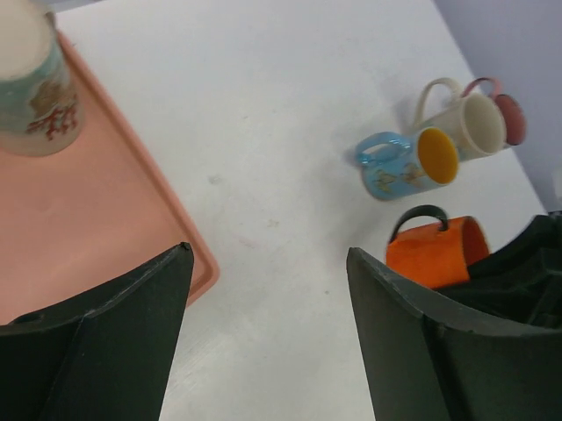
Q1. How far are the tips of the gripper jaws from the shell mug at (407, 166)?
A1. 375 millimetres

Q2. Please say whether the blue handle at (400, 144) lies to the right of the robot's hand. Answer yes or no.
A2. yes

Q3. Tell me whether the black handle at (424, 210) is left or right of the end effector.
A3. right

Q4. The pink tray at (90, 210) right of the gripper? Answer yes or no.
A4. no

Q5. how far in front of the tool tip is the pink tray, along the approach
A5. 152 millimetres

